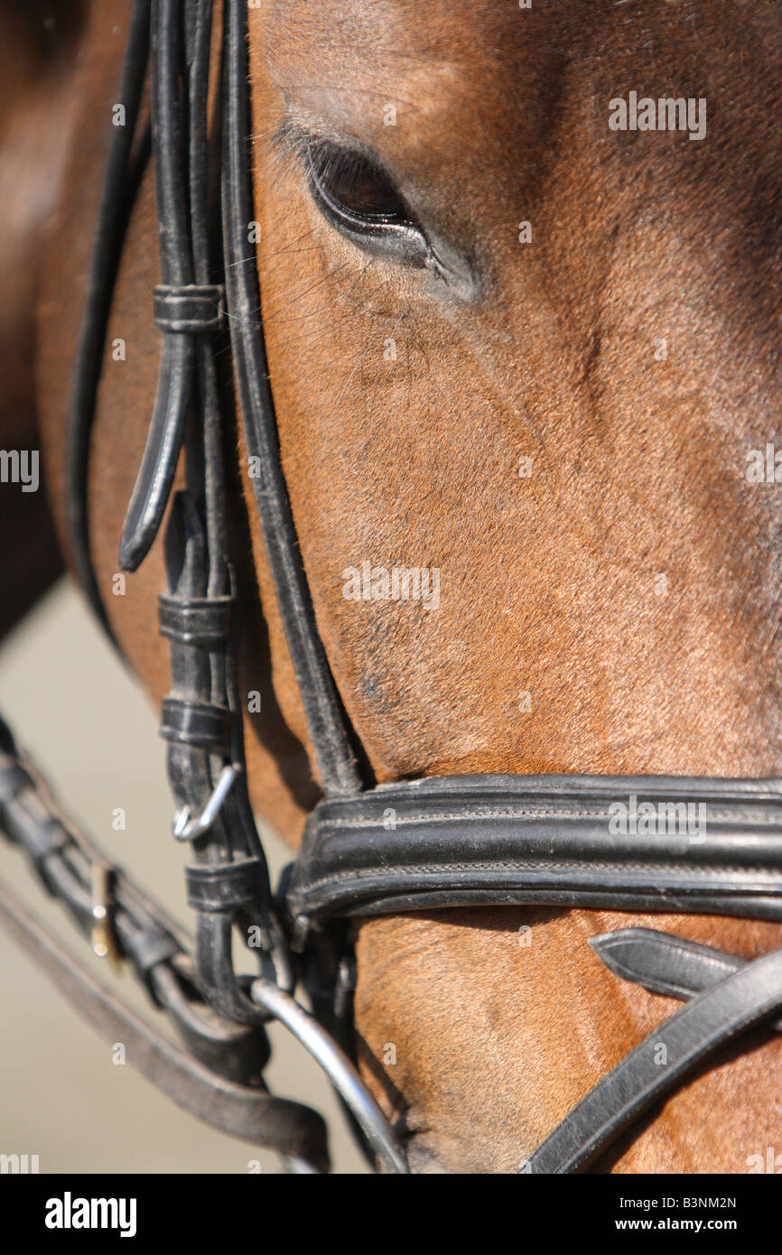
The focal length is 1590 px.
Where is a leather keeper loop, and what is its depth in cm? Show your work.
Pixel: (224, 885)
Opposite edges: (187, 890), (261, 880)
Span in pixels = √((261 - 187)² + (890 - 880)²) = 75 px
True span ≈ 1.7 cm
Depth = focal length × true span / span in pixels = 1590 × 1.7 / 75 = 36.0 cm
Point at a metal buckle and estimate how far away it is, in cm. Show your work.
Pixel: (103, 915)
Opposite edges: (99, 862), (112, 965)
Span in pixels = √((112 - 99)² + (965 - 862)²) = 104 px
True span ≈ 2.9 cm
Depth = focal length × true span / span in pixels = 1590 × 2.9 / 104 = 44.3 cm
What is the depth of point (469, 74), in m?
0.305
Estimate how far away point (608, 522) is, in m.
0.312
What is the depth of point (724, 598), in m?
0.302
